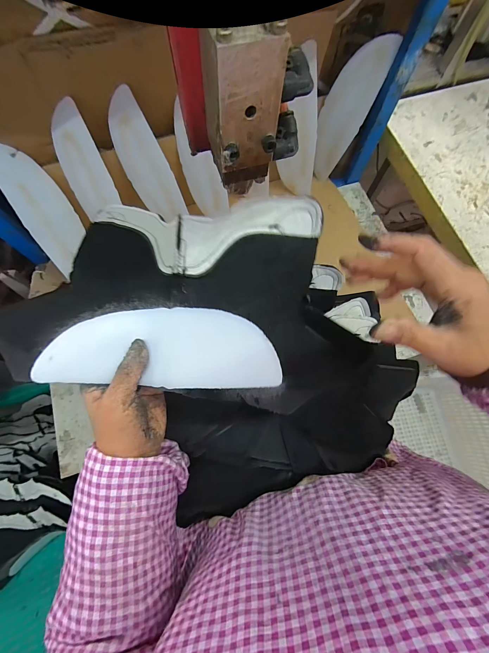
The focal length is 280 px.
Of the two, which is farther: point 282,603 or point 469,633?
point 282,603

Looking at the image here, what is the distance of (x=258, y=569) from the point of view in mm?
224

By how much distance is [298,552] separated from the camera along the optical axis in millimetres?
228

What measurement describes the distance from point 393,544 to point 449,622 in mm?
59

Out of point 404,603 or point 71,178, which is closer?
point 404,603

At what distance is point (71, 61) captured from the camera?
13.35 inches

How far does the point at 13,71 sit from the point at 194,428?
0.471 m

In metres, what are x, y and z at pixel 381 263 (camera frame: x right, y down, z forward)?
(0.115, -0.053, 0.237)

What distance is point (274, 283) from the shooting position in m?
0.273

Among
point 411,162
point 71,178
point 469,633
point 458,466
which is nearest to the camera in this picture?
point 469,633

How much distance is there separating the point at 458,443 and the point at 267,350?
1.186 metres

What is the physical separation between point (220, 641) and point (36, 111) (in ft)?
1.905

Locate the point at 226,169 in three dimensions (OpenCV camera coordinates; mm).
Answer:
(-12, -99, 179)

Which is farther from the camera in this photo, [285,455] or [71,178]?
[71,178]

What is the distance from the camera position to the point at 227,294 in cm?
27.6

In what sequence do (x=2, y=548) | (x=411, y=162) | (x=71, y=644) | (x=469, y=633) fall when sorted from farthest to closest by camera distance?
(x=2, y=548) → (x=411, y=162) → (x=71, y=644) → (x=469, y=633)

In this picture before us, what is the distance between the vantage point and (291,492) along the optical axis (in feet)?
0.960

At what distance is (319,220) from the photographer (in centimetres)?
24.6

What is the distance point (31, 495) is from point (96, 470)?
46.9 cm

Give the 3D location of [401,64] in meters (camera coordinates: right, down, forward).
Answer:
(0.222, -0.369, 0.397)

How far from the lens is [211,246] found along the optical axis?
0.265 metres

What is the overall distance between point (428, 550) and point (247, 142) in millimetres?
295

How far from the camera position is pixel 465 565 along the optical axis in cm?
18.0
